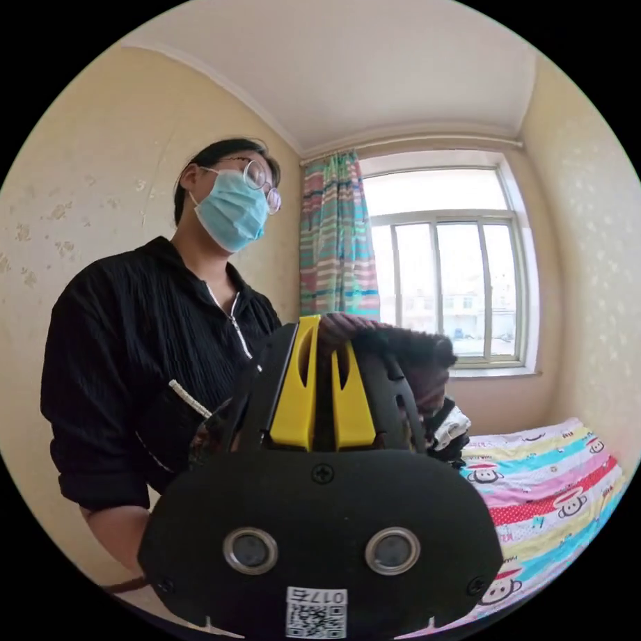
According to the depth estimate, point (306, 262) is 6.0ft from the camera.
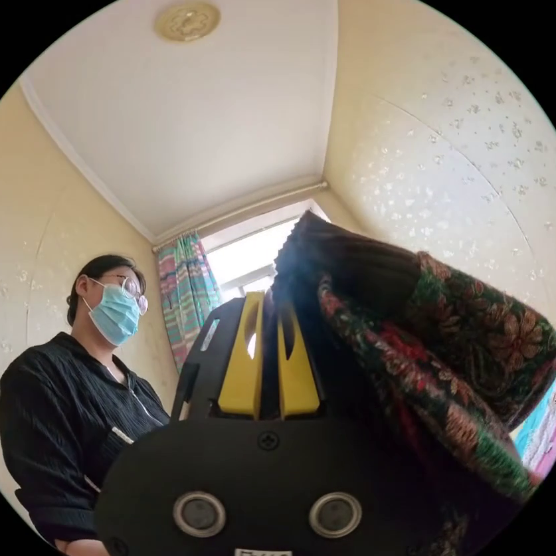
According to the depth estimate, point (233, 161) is 6.0ft from the camera.
